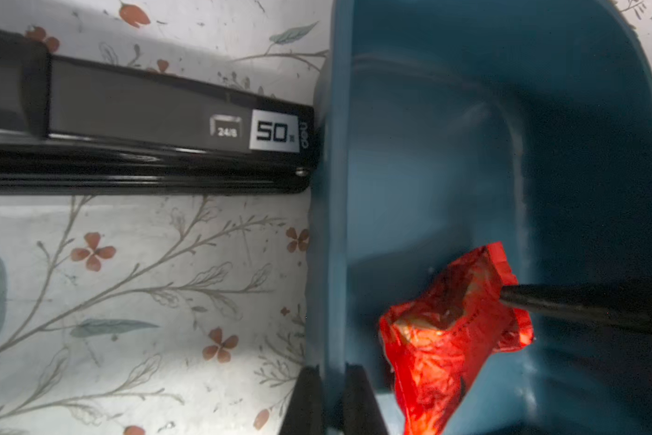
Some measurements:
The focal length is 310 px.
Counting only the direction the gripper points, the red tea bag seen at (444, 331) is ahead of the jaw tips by 1 inch.
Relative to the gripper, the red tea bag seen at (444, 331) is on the right.
